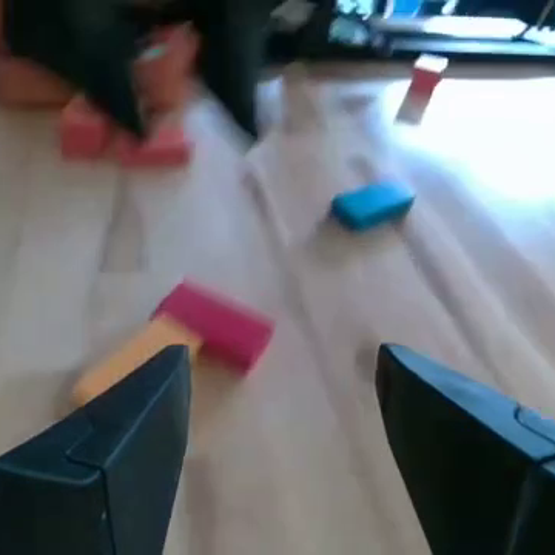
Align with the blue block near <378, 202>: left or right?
Right.
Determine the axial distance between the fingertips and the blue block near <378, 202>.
27.1cm.
